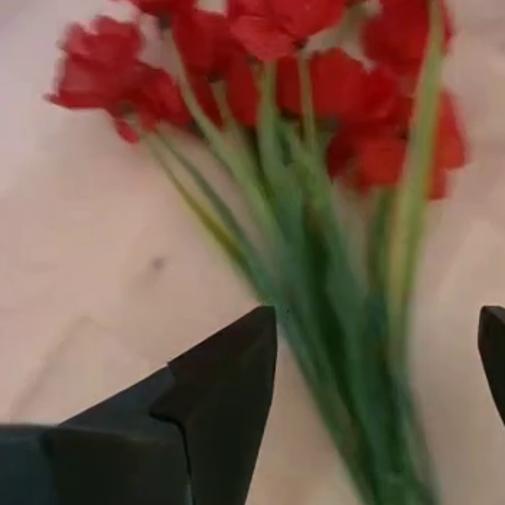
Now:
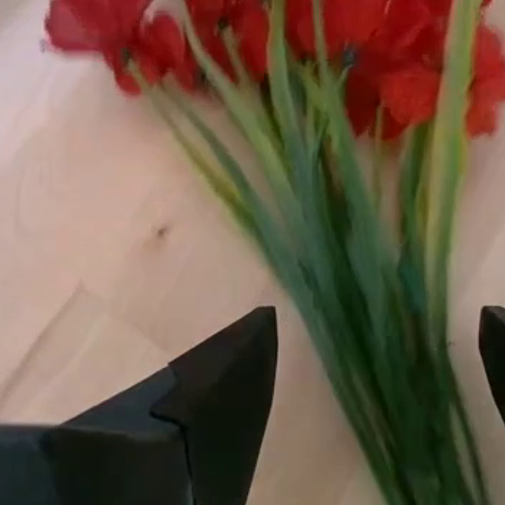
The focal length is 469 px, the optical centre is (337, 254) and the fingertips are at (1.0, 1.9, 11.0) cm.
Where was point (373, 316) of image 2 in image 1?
[348, 341]
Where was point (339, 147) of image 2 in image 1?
[322, 203]
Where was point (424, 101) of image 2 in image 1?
[394, 167]
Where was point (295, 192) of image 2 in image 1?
[280, 239]
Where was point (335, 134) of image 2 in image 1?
[319, 191]
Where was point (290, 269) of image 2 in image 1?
[276, 300]
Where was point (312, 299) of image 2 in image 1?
[296, 327]
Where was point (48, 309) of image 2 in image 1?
[53, 335]
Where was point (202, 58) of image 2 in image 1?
[196, 111]
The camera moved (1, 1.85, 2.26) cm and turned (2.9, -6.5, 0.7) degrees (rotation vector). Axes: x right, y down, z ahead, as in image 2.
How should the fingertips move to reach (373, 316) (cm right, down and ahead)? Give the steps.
Same point in image 1: (348, 341)
Lens distortion: small
Without the rotation = (348, 341) rotated by (-2.9, 6.5, -0.7) degrees = (403, 366)
Disparity in y = 366 - 316 = 50 px
Pixels from centre = 366 - 254 = 112 px
Depth = (focal length * move down - pixels from centre * move ahead) / disparity = (469 * 1.85 - 112 * 2.26) / 50 = (867.65 - 253.12) / 50 = 614.53 / 50 = 12.3 cm
Right of the camera = (x - centre x) * depth / focal length = (373 - 337) * 12.3 / 469 = 0.9 cm
Down from the camera = (y - centre y) * depth / focal length = (316 - 254) * 12.3 / 469 = 1.6 cm
From the fingertips = (right, down, depth) - fingertips = (0.9, 1.6, 12.3) - (1.0, 1.9, 11.0) = (-0.1, -0.3, 1.3) cm
Between the fingers? maybe
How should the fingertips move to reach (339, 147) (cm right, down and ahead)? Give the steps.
Same point in image 1: (322, 203)
Lens distortion: small
Without the rotation = (322, 203) rotated by (-2.9, 6.5, -0.7) degrees = (375, 227)
Disparity in y = 227 - 147 = 80 px
Pixels from centre = 227 - 254 = -27 px
Depth = (focal length * move down - pixels from centre * move ahead) / disparity = (469 * 1.85 - (-27) * 2.26) / 80 = (867.65 - (-61.02)) / 80 = 928.67 / 80 = 11.6 cm
Right of the camera = (x - centre x) * depth / focal length = (339 - 337) * 11.6 / 469 = 0.0 cm
Down from the camera = (y - centre y) * depth / focal length = (147 - 254) * 11.6 / 469 = -2.6 cm
From the fingertips = (right, down, depth) - fingertips = (0.0, -2.6, 11.6) - (1.0, 1.9, 11.0) = (-1.0, -4.5, 0.6) cm
Between the fingers? no
